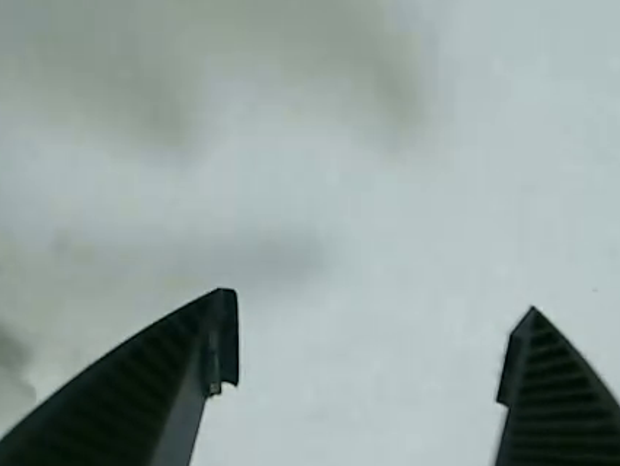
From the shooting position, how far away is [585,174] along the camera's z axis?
16.1 cm

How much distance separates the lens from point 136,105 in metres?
0.141

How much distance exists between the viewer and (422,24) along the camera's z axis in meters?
0.143

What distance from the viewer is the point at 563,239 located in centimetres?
16.6

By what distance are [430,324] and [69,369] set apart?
0.300 feet

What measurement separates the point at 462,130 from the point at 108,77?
8.0 centimetres

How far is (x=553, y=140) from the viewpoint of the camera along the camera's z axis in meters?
0.157

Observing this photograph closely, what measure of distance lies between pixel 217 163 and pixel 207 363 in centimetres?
5.0

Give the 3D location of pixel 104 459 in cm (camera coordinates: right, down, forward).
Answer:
(-2.7, 3.0, 8.6)

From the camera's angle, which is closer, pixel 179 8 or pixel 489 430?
pixel 179 8

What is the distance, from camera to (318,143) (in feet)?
0.491

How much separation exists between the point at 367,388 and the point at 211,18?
0.100 metres

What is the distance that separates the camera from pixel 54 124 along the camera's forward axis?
0.140m

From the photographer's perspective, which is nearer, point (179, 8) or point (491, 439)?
point (179, 8)

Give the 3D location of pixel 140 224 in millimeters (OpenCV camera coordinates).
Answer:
(-39, -2, 151)

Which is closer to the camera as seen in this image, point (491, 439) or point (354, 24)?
point (354, 24)

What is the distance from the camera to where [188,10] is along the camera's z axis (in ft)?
0.444

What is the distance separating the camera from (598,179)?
0.531ft

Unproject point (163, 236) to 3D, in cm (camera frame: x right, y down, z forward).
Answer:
(-3.4, 0.1, 15.3)

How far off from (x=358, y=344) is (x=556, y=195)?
0.059 m

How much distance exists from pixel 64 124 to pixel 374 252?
7.8 centimetres
